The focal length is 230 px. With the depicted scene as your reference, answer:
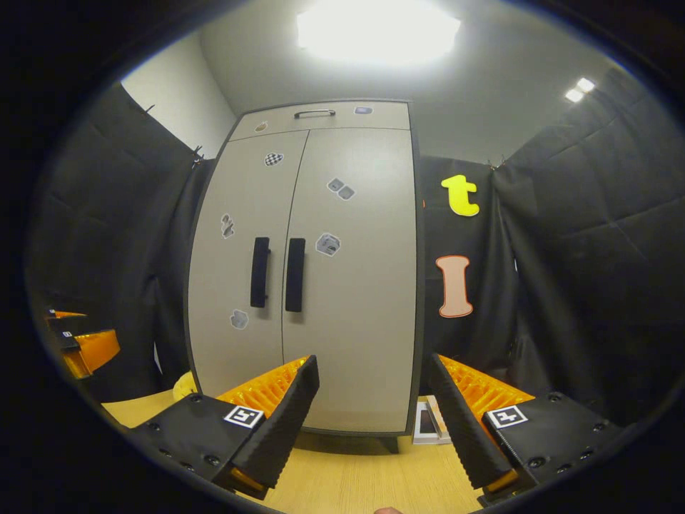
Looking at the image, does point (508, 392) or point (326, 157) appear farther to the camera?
point (326, 157)

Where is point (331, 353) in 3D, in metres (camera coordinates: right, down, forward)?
(-0.025, 0.200, 0.386)

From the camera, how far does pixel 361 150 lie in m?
0.457

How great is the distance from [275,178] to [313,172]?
0.286 feet

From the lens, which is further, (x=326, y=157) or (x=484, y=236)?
(x=484, y=236)

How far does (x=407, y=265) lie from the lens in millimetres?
396

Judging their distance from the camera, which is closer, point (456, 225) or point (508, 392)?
point (508, 392)

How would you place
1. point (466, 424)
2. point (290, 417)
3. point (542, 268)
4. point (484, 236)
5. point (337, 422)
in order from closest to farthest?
point (466, 424) < point (290, 417) < point (337, 422) < point (542, 268) < point (484, 236)

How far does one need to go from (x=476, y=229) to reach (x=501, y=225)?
0.432 ft

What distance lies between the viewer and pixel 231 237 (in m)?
0.453

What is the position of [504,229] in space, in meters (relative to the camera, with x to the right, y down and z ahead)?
(0.744, -0.153, 0.861)

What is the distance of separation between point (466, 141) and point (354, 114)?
127.2cm

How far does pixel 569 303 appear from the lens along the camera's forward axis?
1.643 ft

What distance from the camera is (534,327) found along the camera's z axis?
2.165 feet

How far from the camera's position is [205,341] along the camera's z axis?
42.0cm

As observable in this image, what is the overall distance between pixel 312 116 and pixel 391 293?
542 millimetres

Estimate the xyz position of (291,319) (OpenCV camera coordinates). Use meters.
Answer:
(-0.098, 0.130, 0.407)

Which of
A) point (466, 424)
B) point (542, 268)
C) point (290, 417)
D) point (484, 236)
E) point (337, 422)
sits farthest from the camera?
point (484, 236)

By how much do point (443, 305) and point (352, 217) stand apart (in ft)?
2.320

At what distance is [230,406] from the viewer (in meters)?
0.069

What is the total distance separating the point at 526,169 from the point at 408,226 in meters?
0.810

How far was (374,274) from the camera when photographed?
0.402m

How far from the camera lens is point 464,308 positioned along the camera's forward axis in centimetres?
87.9
